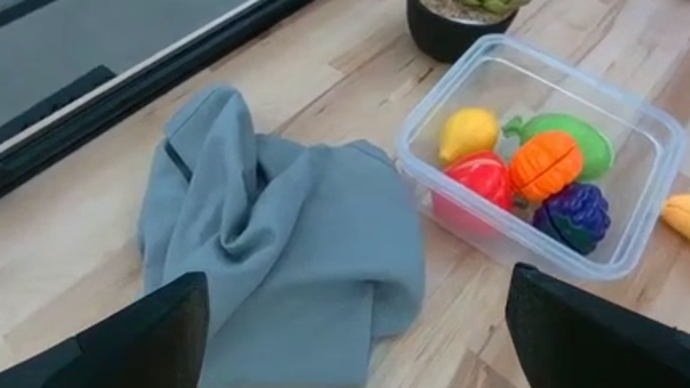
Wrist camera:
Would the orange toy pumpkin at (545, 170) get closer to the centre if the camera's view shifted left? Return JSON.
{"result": "no"}
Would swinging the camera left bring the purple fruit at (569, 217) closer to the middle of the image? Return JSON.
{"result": "no"}
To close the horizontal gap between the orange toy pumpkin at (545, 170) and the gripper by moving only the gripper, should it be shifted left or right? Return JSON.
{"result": "right"}
